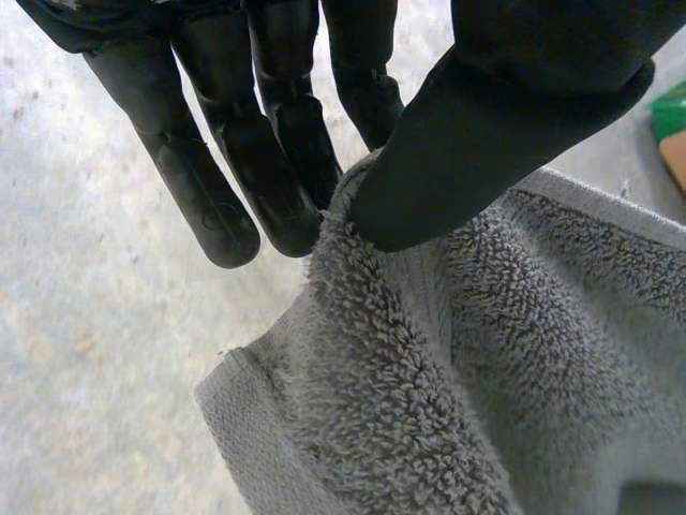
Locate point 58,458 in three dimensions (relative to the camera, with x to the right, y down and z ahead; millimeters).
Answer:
(-393, 272, 574)

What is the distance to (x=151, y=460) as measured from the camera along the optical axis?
61.3 centimetres

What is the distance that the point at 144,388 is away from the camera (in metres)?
0.628

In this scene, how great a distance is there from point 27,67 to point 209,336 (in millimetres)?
514

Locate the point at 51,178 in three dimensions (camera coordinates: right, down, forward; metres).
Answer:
(-0.448, -0.126, 0.640)

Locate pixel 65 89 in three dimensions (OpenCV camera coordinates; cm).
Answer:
(-45.0, -27.7, 67.4)

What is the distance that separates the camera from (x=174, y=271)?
678 millimetres

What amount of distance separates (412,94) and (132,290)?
0.698 metres

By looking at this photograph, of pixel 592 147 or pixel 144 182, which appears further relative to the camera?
pixel 592 147

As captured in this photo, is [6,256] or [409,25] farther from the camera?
[409,25]

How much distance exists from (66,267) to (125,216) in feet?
0.373

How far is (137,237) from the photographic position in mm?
668

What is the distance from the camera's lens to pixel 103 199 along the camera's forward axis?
66.1 cm

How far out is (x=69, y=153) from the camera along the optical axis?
65.5cm

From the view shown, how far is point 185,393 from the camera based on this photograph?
0.647 meters

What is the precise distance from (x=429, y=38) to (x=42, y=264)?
36.22 inches

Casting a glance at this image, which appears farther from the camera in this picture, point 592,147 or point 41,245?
point 592,147

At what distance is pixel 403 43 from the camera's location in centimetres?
95.9

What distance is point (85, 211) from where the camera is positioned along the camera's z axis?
2.125ft

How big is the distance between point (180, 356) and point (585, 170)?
1.101 m

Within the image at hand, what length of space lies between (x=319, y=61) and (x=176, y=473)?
792 mm
